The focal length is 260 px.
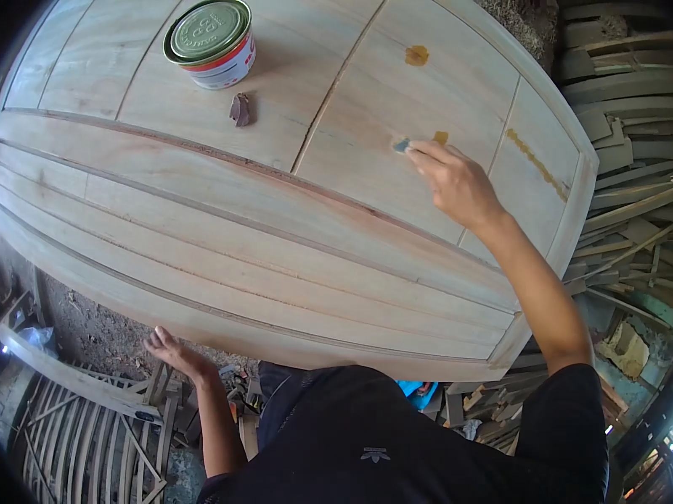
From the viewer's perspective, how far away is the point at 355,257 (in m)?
0.432

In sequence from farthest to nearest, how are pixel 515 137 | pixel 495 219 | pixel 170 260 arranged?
pixel 515 137 → pixel 170 260 → pixel 495 219

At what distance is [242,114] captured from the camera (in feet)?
1.026

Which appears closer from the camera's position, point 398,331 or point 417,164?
point 417,164

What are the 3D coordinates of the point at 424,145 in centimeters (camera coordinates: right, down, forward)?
(12.2, -15.2, 32.9)

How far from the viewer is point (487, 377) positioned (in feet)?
2.136

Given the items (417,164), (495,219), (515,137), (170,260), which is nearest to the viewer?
(495,219)

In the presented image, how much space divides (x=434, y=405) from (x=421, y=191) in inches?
79.10

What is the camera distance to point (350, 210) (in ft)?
1.320

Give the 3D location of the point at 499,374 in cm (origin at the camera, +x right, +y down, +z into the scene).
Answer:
(54.7, 41.7, 67.4)

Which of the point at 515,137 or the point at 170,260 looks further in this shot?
the point at 515,137

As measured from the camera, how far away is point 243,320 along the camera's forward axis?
43.1 cm

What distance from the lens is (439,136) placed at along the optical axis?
0.380 metres

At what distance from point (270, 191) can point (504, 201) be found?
1.499 ft

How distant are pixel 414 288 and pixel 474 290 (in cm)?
16.7

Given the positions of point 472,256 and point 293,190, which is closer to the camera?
point 293,190

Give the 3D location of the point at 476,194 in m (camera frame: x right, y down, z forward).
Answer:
(0.174, -0.074, 0.286)

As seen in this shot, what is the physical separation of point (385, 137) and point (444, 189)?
0.134 metres

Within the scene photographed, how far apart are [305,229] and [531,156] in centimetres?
51.8

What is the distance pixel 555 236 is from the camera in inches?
20.71

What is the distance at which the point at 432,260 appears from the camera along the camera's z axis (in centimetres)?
46.6

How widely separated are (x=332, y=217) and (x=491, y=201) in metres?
0.235

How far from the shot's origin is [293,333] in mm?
457
